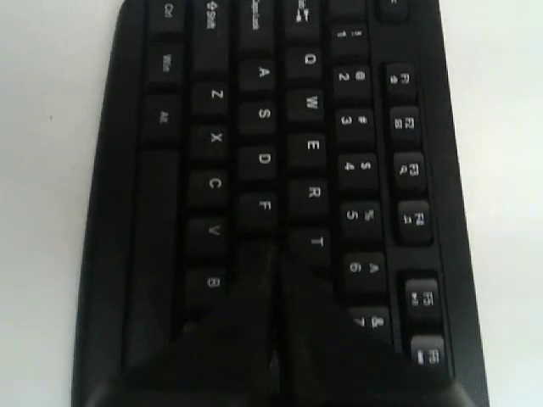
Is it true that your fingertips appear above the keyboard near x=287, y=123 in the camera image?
No.
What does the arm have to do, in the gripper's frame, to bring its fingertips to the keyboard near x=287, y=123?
Estimate: 0.2 inches right, 1.6 inches up and 2.3 inches forward.
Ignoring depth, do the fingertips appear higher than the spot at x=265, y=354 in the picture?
Yes.
